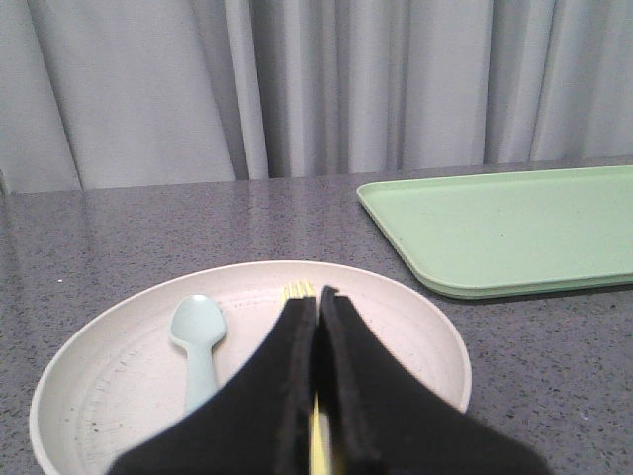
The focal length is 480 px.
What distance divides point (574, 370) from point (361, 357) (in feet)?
0.724

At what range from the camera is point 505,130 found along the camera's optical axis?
2.268ft

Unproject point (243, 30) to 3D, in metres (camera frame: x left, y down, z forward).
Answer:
(0.086, -0.218, 0.572)

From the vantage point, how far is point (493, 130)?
0.698 meters

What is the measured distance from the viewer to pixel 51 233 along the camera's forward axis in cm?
48.1

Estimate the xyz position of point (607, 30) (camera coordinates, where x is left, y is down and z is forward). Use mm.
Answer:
(-388, -248, 653)

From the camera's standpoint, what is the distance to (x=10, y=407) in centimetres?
24.9

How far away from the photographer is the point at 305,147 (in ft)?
2.112

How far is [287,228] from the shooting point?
18.68 inches

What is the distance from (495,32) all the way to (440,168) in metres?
0.190

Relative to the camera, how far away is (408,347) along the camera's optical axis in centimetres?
26.8

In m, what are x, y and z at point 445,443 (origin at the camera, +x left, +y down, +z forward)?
(-0.016, 0.028, 0.061)

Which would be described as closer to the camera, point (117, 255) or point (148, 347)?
point (148, 347)

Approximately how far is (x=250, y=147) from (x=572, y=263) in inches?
15.82

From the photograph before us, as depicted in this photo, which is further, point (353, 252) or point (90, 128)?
point (90, 128)

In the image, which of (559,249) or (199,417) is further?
(559,249)

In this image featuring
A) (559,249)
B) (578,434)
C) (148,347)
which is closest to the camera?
(578,434)

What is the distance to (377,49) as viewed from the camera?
614 mm

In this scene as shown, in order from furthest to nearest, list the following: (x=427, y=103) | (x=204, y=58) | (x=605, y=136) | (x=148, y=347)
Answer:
1. (x=605, y=136)
2. (x=427, y=103)
3. (x=204, y=58)
4. (x=148, y=347)

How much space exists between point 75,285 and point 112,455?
19.5 cm

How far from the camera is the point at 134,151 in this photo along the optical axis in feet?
2.021

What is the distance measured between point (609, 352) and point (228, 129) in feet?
1.620
